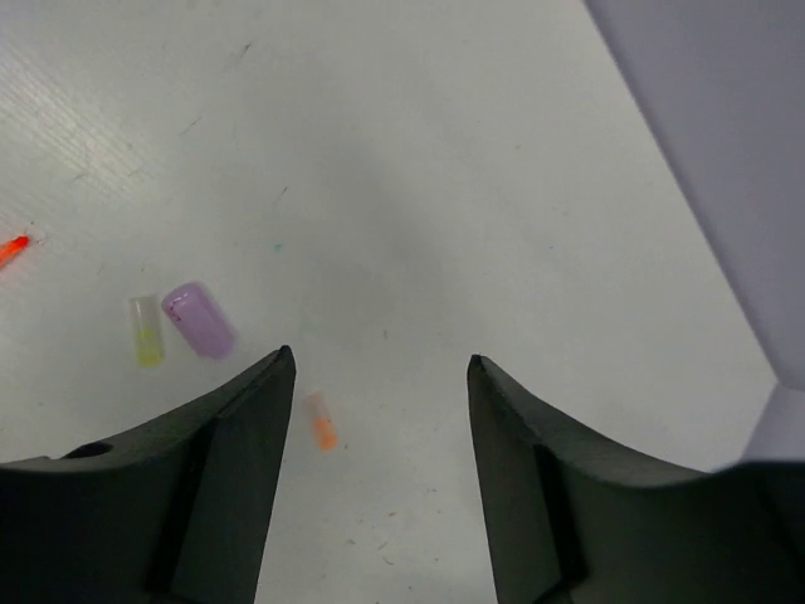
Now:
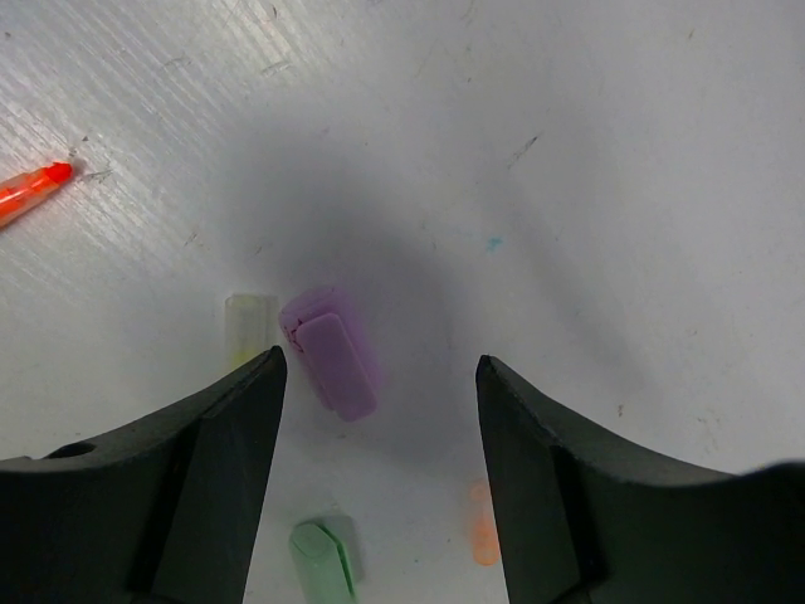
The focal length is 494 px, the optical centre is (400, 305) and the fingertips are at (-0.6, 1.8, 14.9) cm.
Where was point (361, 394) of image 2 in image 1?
[221, 340]
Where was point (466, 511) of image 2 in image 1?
[307, 413]
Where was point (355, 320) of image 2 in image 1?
[209, 301]
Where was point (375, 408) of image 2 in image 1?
[232, 349]
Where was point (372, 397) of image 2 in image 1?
[229, 342]
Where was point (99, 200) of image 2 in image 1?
[43, 255]
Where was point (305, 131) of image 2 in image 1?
[158, 202]
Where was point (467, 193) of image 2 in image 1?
[255, 222]
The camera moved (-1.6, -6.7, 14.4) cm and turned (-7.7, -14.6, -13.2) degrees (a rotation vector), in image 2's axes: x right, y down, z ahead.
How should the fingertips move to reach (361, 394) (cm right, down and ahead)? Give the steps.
Match in image 1: (221, 340)
Lens distortion: small
Corrected for the turn = (221, 340) rotated by (7.7, 14.6, 13.2) degrees = (357, 248)
Disparity in y = 248 - 394 = -146 px
Pixels from centre = 248 - 305 = -57 px
Depth = (focal length * move down - pixels from centre * move ahead) / disparity = (494 * (-6.7) - (-57) * 14.4) / (-146) = (-3309.8 - (-820.8)) / (-146) = -2489 / (-146) = 17.0 cm
Right of the camera = (x - centre x) * depth / focal length = (361 - 400) * 17.0 / 494 = -1.3 cm
Down from the camera = (y - centre y) * depth / focal length = (394 - 305) * 17.0 / 494 = 3.1 cm
From the fingertips = (right, down, depth) - fingertips = (-1.3, 3.1, 17.0) - (-0.6, 1.8, 14.9) = (-0.7, 1.3, 2.1) cm
Would the fingertips close on that exact spot? no
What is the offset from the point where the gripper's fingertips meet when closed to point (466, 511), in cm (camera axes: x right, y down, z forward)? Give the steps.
Match in image 1: (307, 413)
Lens distortion: small
Corrected for the turn = (307, 413) rotated by (7.7, 14.6, 13.2) degrees = (420, 335)
Disparity in y = 335 - 511 = -176 px
Pixels from centre = 335 - 305 = 30 px
Depth = (focal length * move down - pixels from centre * move ahead) / disparity = (494 * (-6.7) - 30 * 14.4) / (-176) = (-3309.8 - 432) / (-176) = -3741.8 / (-176) = 21.3 cm
Right of the camera = (x - centre x) * depth / focal length = (466 - 400) * 21.3 / 494 = 2.8 cm
Down from the camera = (y - centre y) * depth / focal length = (511 - 305) * 21.3 / 494 = 8.9 cm
From the fingertips = (right, down, depth) - fingertips = (2.8, 8.9, 21.3) - (-0.6, 1.8, 14.9) = (3.4, 7.1, 6.4) cm
Would the fingertips close on that exact spot? no
